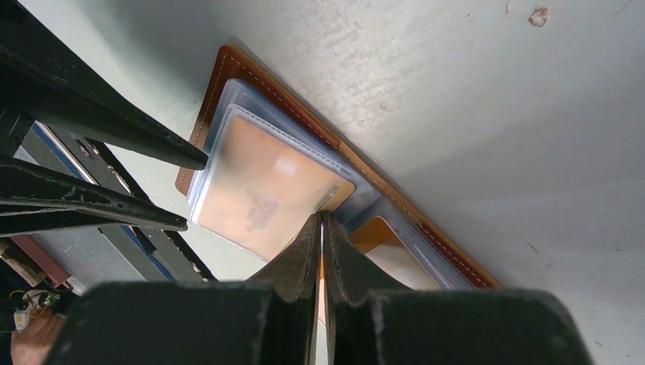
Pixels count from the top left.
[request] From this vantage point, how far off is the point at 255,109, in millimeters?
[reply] That's 124 mm.
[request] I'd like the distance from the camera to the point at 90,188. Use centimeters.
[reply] Around 10.9 cm.
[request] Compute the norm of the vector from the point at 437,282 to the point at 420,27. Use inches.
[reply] 3.4 in or so.
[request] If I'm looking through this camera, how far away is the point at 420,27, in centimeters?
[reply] Its depth is about 8.9 cm.
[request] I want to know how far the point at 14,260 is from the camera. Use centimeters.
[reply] The camera is 50.5 cm from the point at 14,260.
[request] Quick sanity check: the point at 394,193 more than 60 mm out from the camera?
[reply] yes
